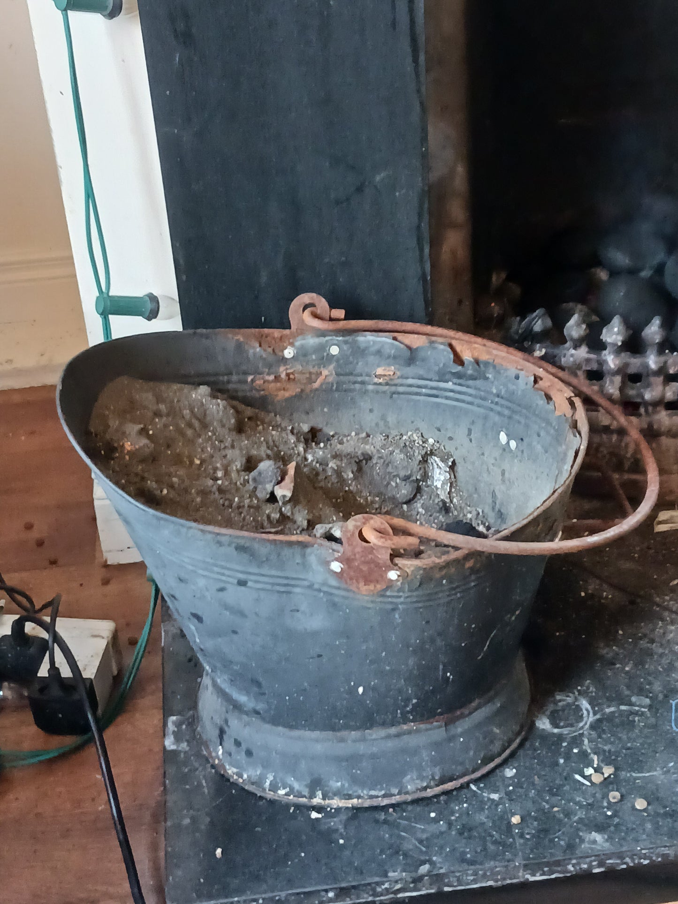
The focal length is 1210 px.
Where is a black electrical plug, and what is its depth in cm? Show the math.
Location: (60, 704)
Opposite edges: (33, 681), (88, 728)
Size in the image = √((88 - 33)² + (728 - 681)²) = 72 px
Real size ≈ 6.2 cm
Depth = focal length · real size / size in the image = 1210 · 6.2 / 72 = 104.2 cm
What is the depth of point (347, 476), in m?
0.98
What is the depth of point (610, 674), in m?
0.95
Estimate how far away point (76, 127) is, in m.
1.07
